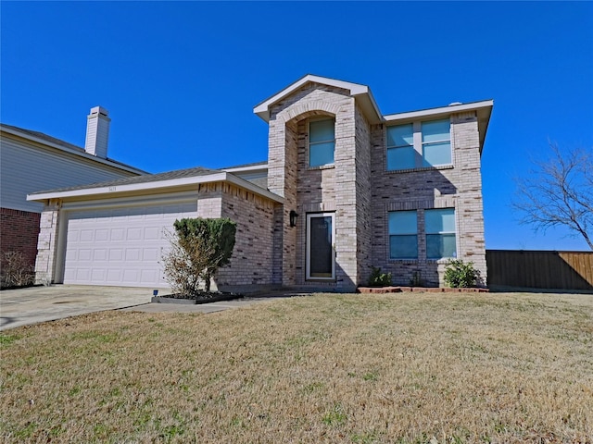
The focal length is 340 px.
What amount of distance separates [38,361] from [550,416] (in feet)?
13.6

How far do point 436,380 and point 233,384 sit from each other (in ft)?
5.32

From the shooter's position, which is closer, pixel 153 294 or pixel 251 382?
pixel 251 382

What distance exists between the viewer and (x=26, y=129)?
46.5ft

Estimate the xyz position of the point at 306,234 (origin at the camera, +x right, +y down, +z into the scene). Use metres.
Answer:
(0.32, 0.41, 10.99)

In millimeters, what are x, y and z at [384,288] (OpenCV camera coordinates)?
(2477, 1854, 9500)

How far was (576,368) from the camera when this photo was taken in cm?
307

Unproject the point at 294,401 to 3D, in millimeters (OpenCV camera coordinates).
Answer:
(-16, 1250, 2354)

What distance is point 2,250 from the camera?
1187 cm

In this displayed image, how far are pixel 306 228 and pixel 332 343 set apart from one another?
24.1 ft

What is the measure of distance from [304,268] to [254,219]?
244 centimetres

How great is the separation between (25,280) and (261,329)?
403 inches

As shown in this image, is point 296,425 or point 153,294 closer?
point 296,425

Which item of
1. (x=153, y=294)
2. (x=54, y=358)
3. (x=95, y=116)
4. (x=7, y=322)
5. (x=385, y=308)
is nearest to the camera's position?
(x=54, y=358)

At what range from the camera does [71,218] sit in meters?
10.8

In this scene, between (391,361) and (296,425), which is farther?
(391,361)

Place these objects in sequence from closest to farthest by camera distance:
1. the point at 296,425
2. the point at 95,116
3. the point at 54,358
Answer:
the point at 296,425 < the point at 54,358 < the point at 95,116

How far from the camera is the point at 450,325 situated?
15.9 ft

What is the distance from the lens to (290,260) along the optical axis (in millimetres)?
10781

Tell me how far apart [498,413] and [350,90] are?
972 centimetres

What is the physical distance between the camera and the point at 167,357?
328 cm

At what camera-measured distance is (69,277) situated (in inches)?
413

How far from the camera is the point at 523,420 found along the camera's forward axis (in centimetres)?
211
